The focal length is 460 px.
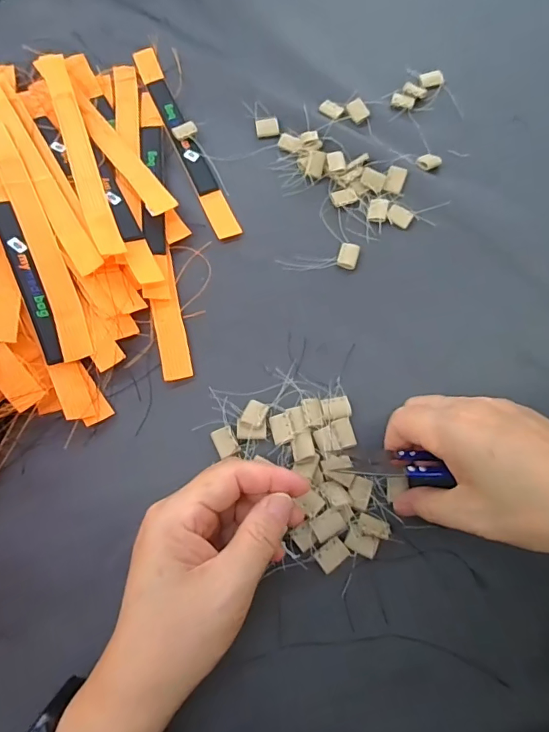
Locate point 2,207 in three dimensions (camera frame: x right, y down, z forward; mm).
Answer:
(-206, -120, 347)

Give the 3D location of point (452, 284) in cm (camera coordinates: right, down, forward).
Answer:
(13.6, -6.2, 35.0)

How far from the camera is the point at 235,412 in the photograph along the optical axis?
0.321 m

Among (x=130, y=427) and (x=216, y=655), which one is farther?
(x=130, y=427)

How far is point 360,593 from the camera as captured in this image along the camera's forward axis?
280 millimetres

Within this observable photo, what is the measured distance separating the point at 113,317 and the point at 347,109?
276mm

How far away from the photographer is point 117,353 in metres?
0.326

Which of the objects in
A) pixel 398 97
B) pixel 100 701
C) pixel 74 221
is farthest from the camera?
pixel 398 97

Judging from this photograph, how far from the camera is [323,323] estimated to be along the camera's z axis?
34.4cm

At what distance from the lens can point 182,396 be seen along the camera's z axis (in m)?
0.329

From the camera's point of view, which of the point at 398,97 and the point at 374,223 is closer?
the point at 374,223

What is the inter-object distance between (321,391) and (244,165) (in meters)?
0.209

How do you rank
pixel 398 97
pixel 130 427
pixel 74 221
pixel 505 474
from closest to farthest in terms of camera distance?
pixel 505 474 < pixel 130 427 < pixel 74 221 < pixel 398 97

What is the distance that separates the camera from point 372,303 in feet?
1.149

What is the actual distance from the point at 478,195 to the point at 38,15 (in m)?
0.455

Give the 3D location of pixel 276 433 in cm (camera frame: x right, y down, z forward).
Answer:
(0.1, 4.6, 31.3)

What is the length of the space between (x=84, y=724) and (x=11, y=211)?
0.332m

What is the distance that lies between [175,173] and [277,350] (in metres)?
0.184

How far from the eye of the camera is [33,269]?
336 mm

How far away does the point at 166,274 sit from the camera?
0.349m

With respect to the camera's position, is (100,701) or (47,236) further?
(47,236)

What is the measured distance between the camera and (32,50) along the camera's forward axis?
423 mm

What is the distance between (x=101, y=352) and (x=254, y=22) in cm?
35.3
